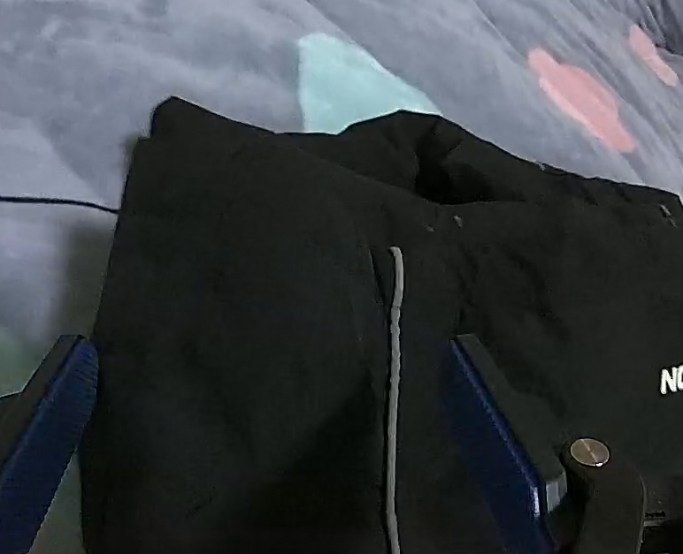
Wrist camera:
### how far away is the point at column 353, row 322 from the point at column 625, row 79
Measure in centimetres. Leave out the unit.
64.3

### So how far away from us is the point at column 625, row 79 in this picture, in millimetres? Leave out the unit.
607

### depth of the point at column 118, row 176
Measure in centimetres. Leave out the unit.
20.2

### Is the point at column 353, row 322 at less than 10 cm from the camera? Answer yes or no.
No.

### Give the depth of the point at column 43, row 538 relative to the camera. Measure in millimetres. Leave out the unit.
131

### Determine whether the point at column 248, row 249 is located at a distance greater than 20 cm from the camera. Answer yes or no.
No.

